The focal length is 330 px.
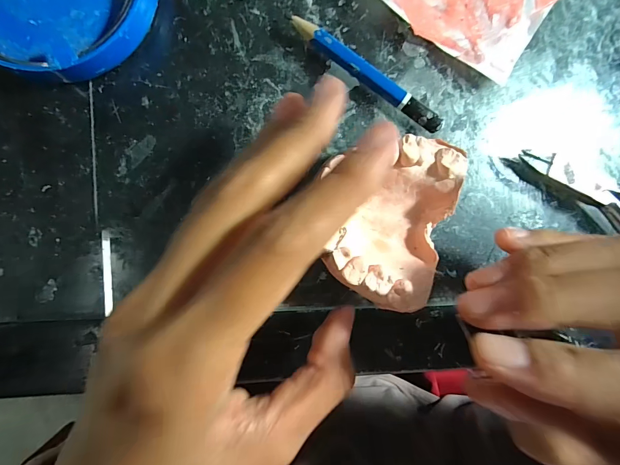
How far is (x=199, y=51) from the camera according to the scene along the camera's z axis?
136 mm

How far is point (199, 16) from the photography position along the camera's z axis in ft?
0.442

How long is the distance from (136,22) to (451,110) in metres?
0.132

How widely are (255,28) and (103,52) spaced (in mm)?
59

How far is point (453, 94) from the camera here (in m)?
0.146

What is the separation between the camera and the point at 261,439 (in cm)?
10.2

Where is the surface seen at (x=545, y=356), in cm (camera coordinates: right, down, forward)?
(5.8, 3.1, 8.6)

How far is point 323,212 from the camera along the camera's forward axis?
0.080m

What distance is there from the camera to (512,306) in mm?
91

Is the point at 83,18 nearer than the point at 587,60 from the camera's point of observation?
Yes

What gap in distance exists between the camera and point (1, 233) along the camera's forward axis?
0.428 ft

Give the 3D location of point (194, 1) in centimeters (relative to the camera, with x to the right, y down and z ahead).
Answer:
(-4.8, -9.6, 13.4)

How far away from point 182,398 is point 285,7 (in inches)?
5.71

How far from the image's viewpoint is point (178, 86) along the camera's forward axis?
13.5 cm

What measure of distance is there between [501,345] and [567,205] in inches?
4.06

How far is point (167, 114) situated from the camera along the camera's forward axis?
0.441ft

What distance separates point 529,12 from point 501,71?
1.19 inches

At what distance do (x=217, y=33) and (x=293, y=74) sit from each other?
36mm

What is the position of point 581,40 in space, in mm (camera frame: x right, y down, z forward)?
(122, -86, 152)

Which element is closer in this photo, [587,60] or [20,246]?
[20,246]

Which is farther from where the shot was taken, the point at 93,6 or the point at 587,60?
the point at 587,60
